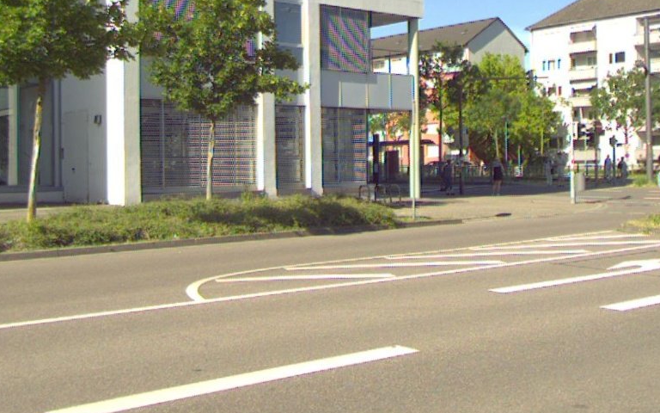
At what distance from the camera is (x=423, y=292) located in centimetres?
924

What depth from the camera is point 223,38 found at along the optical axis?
72.6 feet

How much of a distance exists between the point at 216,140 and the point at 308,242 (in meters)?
12.9

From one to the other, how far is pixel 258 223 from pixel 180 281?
332 inches

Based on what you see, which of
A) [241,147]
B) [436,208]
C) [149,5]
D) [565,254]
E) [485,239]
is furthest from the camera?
[241,147]

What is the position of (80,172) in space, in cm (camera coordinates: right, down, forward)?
(-802, -102, 2655)

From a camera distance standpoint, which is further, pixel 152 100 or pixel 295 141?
pixel 295 141

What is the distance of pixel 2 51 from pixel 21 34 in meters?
0.42

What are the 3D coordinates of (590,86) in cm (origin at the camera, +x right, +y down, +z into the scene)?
(2156, -969, 7193)

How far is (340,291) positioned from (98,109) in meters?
18.3

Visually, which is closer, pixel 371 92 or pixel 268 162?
pixel 268 162

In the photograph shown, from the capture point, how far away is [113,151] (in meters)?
24.9

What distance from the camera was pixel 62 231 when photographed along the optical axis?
15006 mm

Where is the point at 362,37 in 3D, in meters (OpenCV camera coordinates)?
(1.16, -6.04, 31.32)

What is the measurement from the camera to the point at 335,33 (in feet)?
99.7

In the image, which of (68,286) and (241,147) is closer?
(68,286)

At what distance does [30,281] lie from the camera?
32.9 feet

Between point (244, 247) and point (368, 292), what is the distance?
532cm

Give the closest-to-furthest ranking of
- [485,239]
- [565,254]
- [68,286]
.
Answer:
[68,286] → [565,254] → [485,239]

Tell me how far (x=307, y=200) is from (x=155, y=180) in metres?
7.60

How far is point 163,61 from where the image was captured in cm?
2244

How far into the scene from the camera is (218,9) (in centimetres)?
2208

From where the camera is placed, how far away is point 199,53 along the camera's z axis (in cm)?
2178
